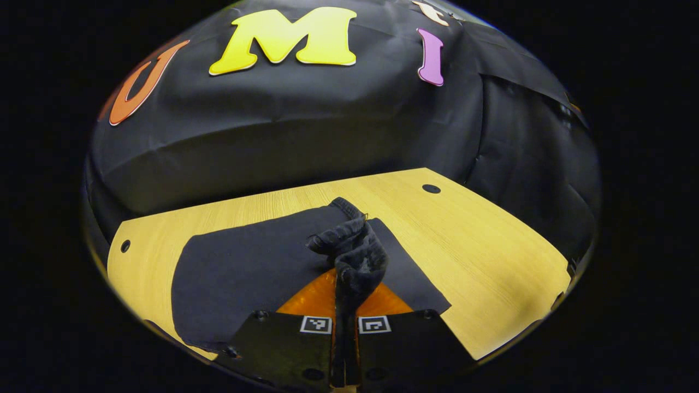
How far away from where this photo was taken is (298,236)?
9.49 inches

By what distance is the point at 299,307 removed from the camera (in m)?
0.082

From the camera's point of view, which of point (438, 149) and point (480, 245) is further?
point (438, 149)

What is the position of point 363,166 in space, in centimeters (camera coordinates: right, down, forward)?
(4.5, -10.5, 48.8)

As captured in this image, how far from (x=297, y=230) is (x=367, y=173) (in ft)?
1.049

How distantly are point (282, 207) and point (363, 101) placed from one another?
0.339 metres

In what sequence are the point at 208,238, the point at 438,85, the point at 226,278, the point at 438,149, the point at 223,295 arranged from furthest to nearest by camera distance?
1. the point at 438,149
2. the point at 438,85
3. the point at 208,238
4. the point at 226,278
5. the point at 223,295

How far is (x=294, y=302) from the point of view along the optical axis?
0.281ft

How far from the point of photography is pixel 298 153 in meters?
0.381

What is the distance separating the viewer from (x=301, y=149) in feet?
1.240

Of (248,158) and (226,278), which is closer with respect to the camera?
(226,278)

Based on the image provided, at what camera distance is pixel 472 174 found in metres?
0.703

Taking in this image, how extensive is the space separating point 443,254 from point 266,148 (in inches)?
16.28

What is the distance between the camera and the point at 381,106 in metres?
0.391

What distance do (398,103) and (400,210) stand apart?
1.100 ft

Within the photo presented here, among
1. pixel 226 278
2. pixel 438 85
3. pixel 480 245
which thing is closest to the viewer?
pixel 226 278

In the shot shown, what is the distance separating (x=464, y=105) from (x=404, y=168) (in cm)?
42.7

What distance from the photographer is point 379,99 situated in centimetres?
37.5

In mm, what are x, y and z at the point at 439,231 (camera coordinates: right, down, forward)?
(167, 68, 285)

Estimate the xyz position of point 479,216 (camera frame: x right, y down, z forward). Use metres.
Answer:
(0.310, 0.046, 0.327)

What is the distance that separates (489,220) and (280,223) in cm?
44.9

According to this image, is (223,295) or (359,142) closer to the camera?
(223,295)

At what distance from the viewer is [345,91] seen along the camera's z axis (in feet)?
1.094
